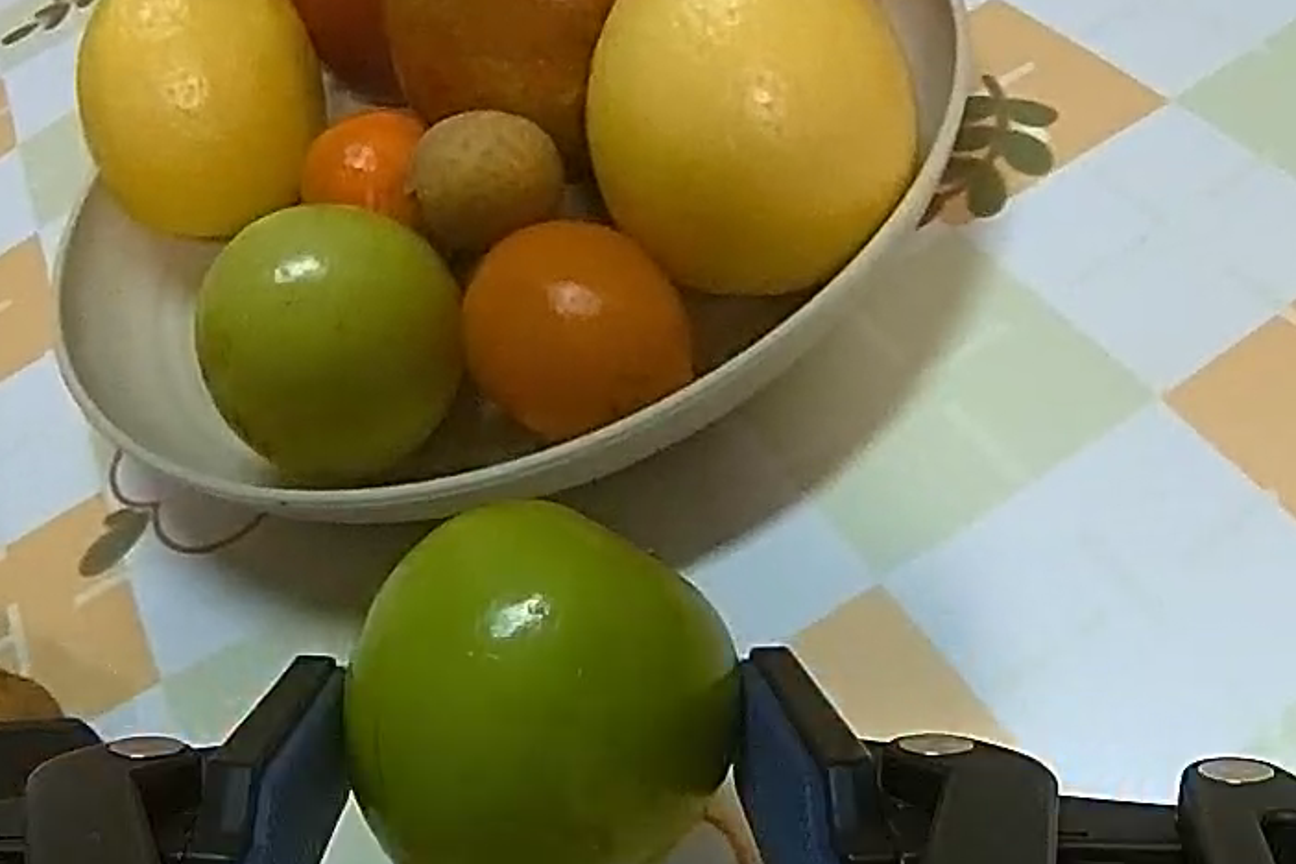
the small brown fruit at (488, 176) vs the plate at (119, 283) closest = the small brown fruit
the small brown fruit at (488, 176) real width = 3 cm
the small orange fruit at (569, 309) aperture needed = 4 cm
the green fruit at (538, 684) distance from viewpoint = 12 cm
